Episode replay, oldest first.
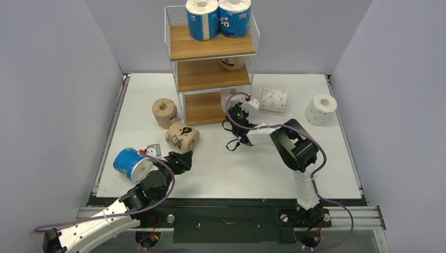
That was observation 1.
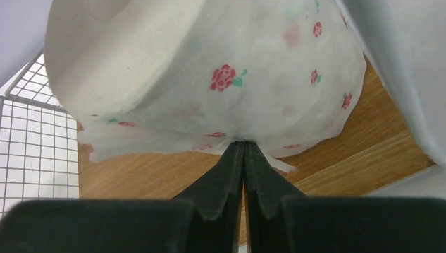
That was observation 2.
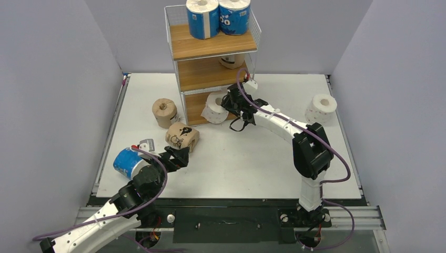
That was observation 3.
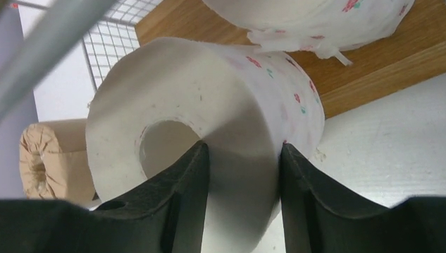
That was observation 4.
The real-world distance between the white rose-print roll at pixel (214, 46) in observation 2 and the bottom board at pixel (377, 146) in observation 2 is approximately 10.2 cm.
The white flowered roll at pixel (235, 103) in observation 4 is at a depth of 12.5 cm.
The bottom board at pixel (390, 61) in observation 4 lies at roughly 20.9 cm from the camera.
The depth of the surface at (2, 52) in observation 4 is 60.4 cm.
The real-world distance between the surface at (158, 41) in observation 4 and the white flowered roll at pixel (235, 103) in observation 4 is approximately 4.5 cm.
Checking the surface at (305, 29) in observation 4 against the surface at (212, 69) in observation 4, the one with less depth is the surface at (212, 69) in observation 4.
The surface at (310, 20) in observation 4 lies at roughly 13.7 cm from the camera.
